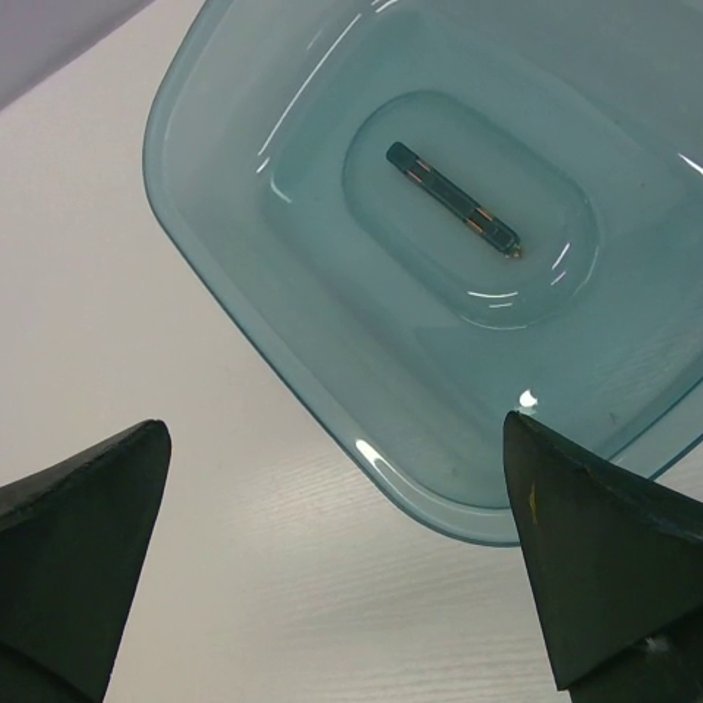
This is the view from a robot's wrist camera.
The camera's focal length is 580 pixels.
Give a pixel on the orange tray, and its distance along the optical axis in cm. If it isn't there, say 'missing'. missing
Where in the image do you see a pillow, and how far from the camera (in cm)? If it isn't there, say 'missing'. missing
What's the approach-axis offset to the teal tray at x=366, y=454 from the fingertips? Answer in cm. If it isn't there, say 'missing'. 6.1
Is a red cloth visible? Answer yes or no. no
